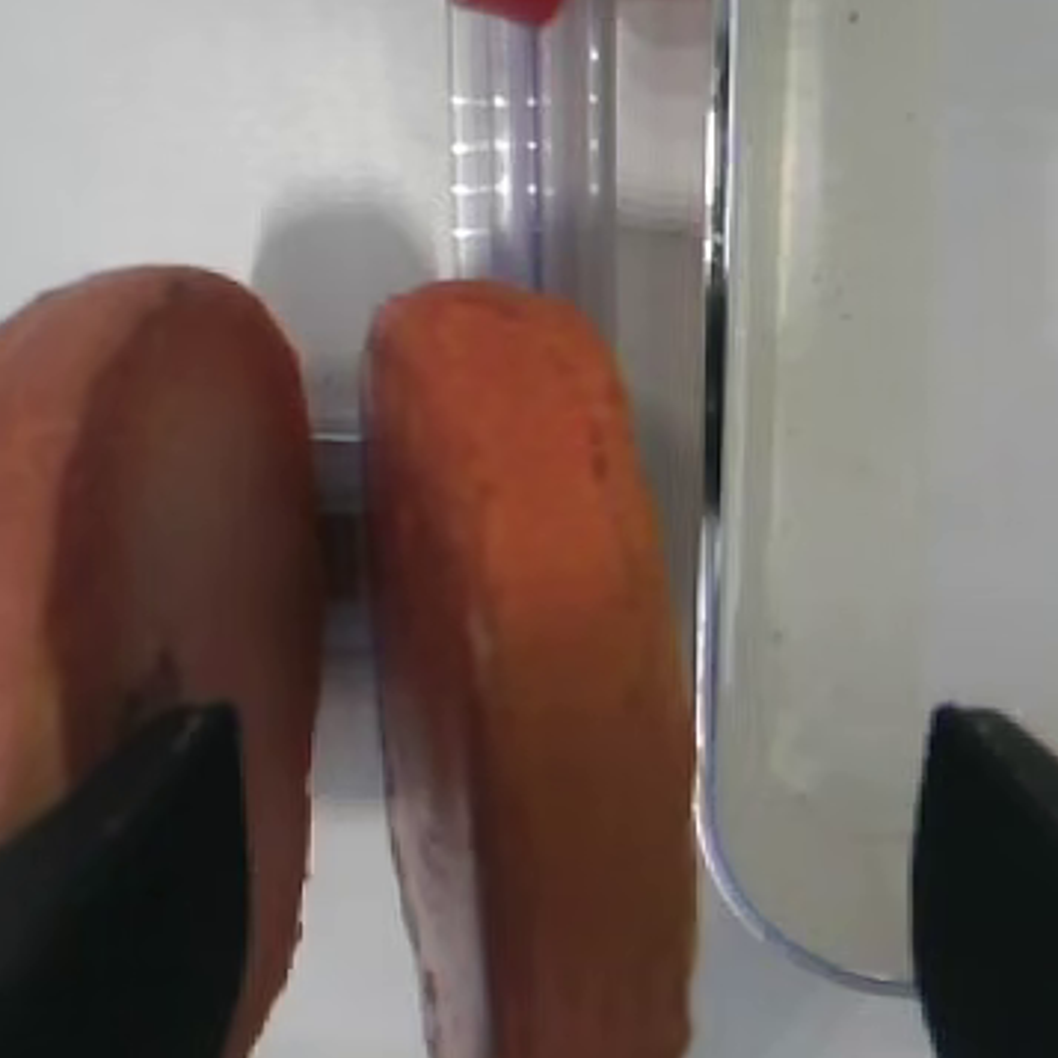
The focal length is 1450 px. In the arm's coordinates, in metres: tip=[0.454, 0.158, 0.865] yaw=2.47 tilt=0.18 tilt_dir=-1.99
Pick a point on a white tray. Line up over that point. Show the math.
White tray: at (736, 526)
Where the gripper would land: (584, 765)
Gap right in the picture ~ 0.019 m
Gap up in the picture ~ -0.003 m
Picture right, in the arm's axes = (cos(yaw), sin(yaw)) = (cos(2.47), sin(2.47)) = (-0.783, 0.622)
Picture up, in the arm's axes = (-sin(yaw), cos(yaw)) = (-0.622, -0.783)
Move = gap right * picture right + gap up * picture up = 0.019 * (-0.783, 0.622) + (-0.003) * (-0.622, -0.783) = (-0.013, 0.014) m
Target = tip + move = (0.454, 0.158) + (-0.013, 0.014) = (0.441, 0.172) m
Distance to move = sqrt((-0.013)**2 + 0.014**2) = 0.019 m
Lined up before the move (within 0.02 m)? 0.019 < 0.02, so yes
